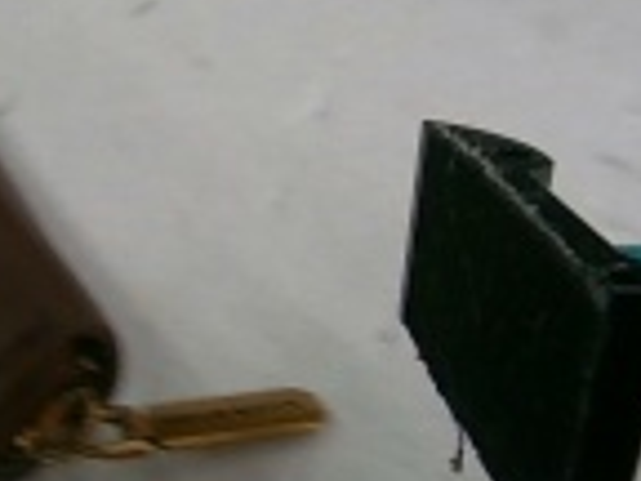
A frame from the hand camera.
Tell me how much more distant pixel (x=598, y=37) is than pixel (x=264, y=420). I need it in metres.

Around 0.040 m

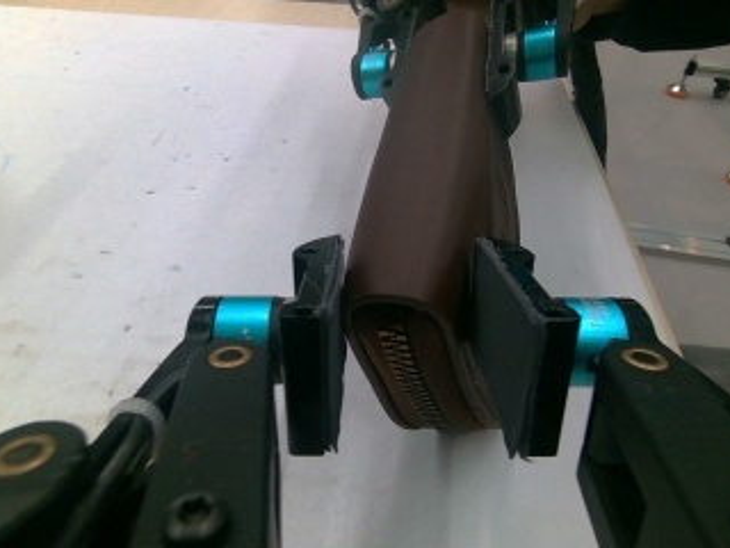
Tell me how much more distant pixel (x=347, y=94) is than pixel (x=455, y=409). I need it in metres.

Around 0.192 m

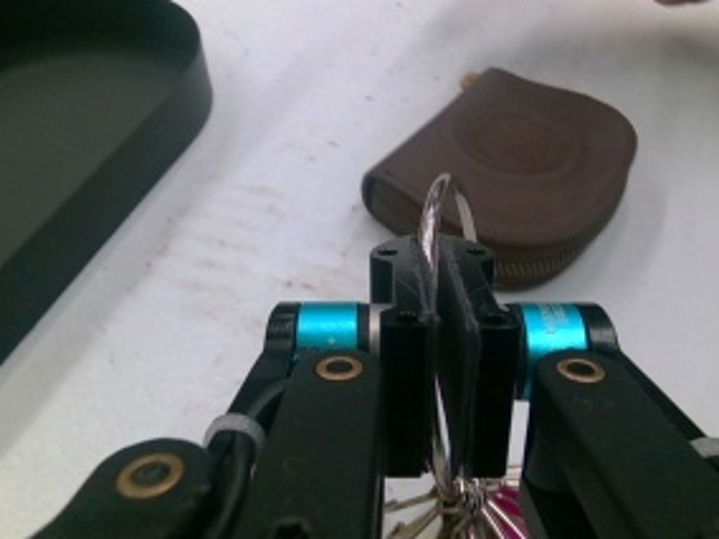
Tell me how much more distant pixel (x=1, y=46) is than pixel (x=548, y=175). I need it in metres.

Around 0.104 m

